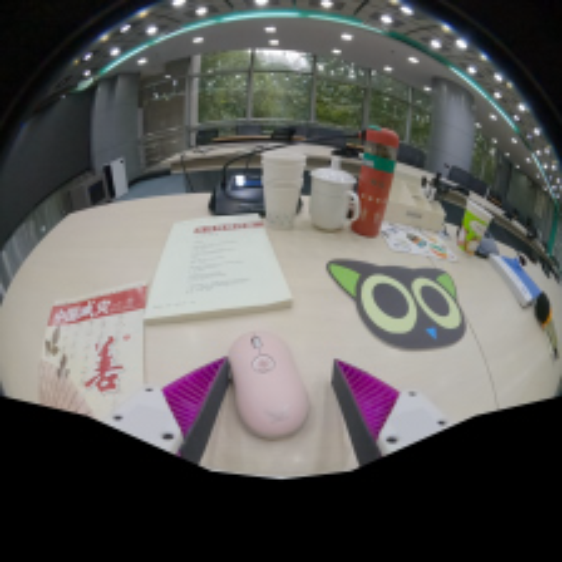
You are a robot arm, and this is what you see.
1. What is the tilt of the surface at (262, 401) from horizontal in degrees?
18
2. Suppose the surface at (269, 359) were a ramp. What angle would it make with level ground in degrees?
10
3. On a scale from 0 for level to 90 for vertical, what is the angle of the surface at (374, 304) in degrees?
1
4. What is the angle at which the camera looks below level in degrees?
41
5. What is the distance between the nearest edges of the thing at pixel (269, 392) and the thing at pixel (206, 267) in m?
0.06
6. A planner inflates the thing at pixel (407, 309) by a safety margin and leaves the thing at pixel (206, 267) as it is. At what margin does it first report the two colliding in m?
0.07
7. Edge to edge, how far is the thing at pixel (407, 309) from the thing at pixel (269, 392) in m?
0.12
